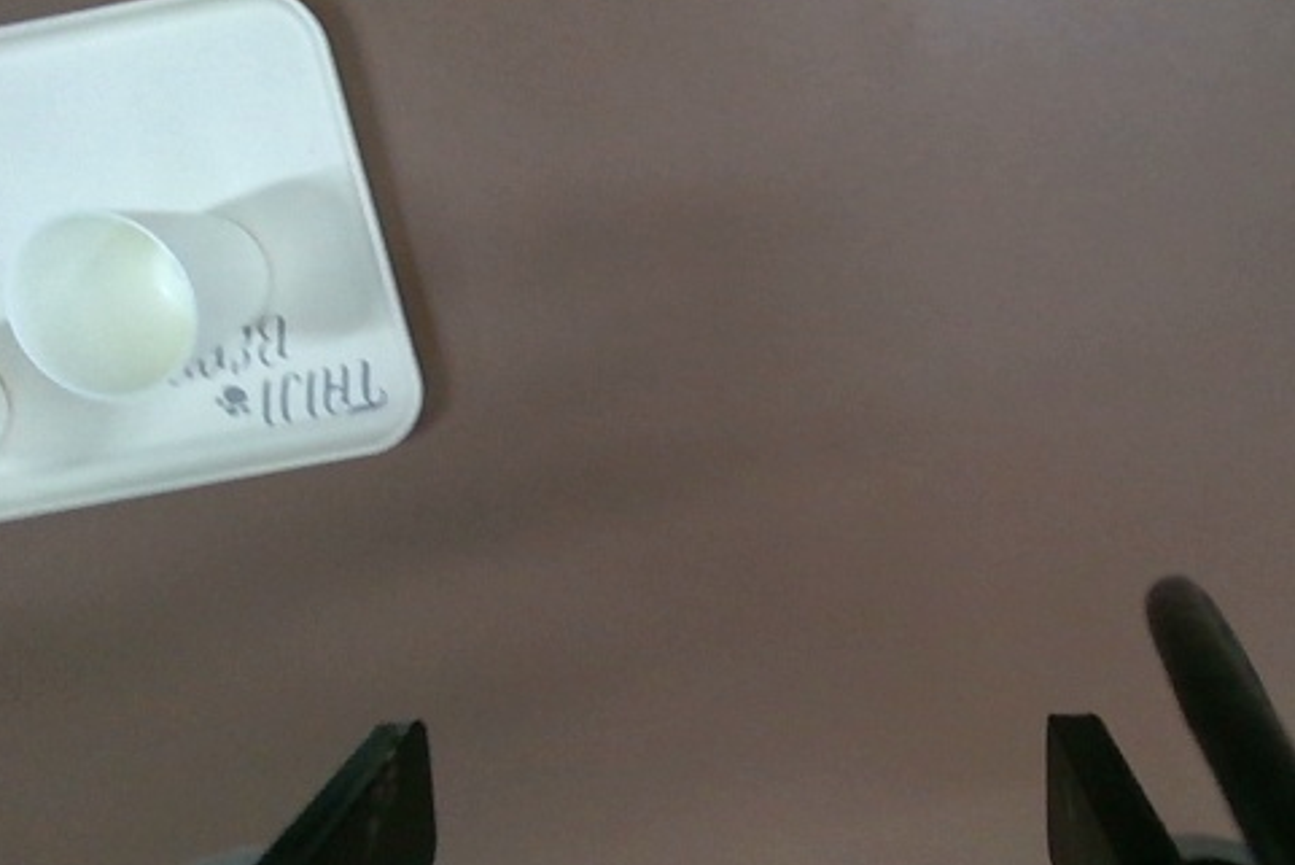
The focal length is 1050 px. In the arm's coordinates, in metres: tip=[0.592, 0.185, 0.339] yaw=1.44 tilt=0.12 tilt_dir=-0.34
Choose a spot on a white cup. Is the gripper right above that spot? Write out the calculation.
White cup: at (119, 295)
Going straight down, the gripper lands at: (793, 312)
Error right in the image ≈ -0.277 m
Error up in the image ≈ 0.024 m
Image right, in the arm's axes = (cos(yaw), sin(yaw)) = (cos(1.44), sin(1.44)) = (0.130, 0.991)
Image up, in the arm's axes = (-sin(yaw), cos(yaw)) = (-0.991, 0.130)
Move = error right × image right + error up × image up = -0.277 × (0.130, 0.991) + 0.024 × (-0.991, 0.130) = (-0.060, -0.271) m
Target = tip + move = (0.592, 0.185) + (-0.060, -0.271) = (0.532, -0.086) m
Distance to move = √((-0.060)² + (-0.271)²) = 0.278 m
Lined up (within 0.02 m)? 0.278 ≥ 0.02, so no
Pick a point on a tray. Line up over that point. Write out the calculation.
Tray: at (181, 103)
Going straight down, the gripper lands at: (793, 312)
Error right in the image ≈ -0.277 m
Error up in the image ≈ 0.102 m
Image right, in the arm's axes = (cos(yaw), sin(yaw)) = (cos(1.44), sin(1.44)) = (0.130, 0.991)
Image up, in the arm's axes = (-sin(yaw), cos(yaw)) = (-0.991, 0.130)
Move = error right × image right + error up × image up = -0.277 × (0.130, 0.991) + 0.102 × (-0.991, 0.130) = (-0.137, -0.261) m
Target = tip + move = (0.592, 0.185) + (-0.137, -0.261) = (0.455, -0.076) m
Distance to move = √((-0.137)² + (-0.261)²) = 0.295 m
Lined up before the move (within 0.02 m)? 0.295 ≥ 0.02, so no
